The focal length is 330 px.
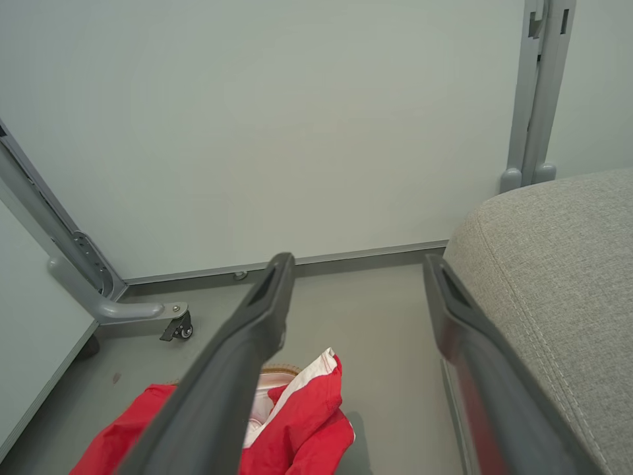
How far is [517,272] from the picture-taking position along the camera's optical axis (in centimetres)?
27.5

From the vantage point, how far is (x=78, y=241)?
2.612 feet

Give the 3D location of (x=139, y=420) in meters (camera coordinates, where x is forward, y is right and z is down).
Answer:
(0.416, -0.220, 0.228)

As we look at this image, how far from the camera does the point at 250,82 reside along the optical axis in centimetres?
56.5

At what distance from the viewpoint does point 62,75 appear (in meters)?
0.58

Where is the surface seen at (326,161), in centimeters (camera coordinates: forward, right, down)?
(63.9, 2.0, -15.0)

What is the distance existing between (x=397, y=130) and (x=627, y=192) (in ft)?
1.23

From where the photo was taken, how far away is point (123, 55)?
0.56 meters

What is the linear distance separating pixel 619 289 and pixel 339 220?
1.765 ft

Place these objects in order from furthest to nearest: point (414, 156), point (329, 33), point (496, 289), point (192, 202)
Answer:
point (192, 202)
point (414, 156)
point (329, 33)
point (496, 289)

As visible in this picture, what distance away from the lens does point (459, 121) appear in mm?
568

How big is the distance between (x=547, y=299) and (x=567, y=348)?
44 mm

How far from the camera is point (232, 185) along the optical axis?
68.9 centimetres

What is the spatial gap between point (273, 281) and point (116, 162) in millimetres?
719

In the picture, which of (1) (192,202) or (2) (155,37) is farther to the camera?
(1) (192,202)

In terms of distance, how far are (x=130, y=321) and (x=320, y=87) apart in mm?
645

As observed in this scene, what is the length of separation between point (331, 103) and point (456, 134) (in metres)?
0.24

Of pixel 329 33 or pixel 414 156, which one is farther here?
pixel 414 156

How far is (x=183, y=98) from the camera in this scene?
59.1 centimetres

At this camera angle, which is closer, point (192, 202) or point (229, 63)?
point (229, 63)

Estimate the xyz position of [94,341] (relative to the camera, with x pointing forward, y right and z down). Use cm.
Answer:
(80.7, -52.7, 24.8)

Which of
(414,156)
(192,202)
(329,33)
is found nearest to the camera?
(329,33)

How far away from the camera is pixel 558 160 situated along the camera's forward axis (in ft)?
1.93
